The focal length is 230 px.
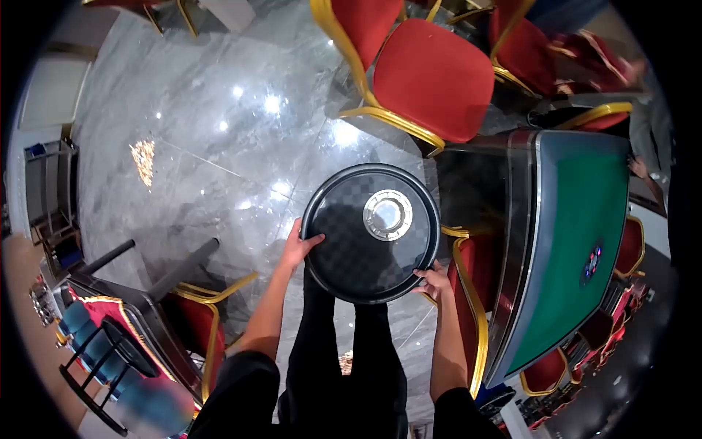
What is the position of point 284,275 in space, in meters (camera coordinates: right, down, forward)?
(-0.119, 0.124, 0.451)

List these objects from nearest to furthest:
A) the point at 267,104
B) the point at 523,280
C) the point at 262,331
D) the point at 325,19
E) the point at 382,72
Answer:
the point at 325,19 → the point at 262,331 → the point at 523,280 → the point at 382,72 → the point at 267,104

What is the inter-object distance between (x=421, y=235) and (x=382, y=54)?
23.66 inches

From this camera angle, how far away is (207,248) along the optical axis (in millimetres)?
1057

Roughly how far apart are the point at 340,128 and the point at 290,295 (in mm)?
935

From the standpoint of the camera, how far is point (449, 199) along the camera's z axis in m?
1.054

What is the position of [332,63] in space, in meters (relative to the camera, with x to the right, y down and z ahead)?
(-0.046, -0.725, 0.889)

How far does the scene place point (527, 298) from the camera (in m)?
0.431

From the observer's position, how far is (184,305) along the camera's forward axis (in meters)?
0.794

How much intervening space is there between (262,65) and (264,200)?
70.6 centimetres

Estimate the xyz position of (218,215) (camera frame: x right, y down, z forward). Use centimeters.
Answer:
(-68.0, -0.7, 110.6)

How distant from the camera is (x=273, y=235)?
1151 mm

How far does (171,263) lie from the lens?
1126 mm

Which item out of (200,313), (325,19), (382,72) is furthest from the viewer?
(200,313)

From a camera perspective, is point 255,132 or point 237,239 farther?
point 237,239

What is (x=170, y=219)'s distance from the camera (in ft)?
3.559

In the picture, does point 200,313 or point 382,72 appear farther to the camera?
point 200,313

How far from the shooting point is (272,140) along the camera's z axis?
40.34 inches

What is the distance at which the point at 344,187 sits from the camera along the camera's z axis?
55.8 cm

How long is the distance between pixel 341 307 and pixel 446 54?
1.351m

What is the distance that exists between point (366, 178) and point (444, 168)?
0.689 meters

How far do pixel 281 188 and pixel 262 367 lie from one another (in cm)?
92.7

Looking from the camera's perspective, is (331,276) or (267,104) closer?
(331,276)
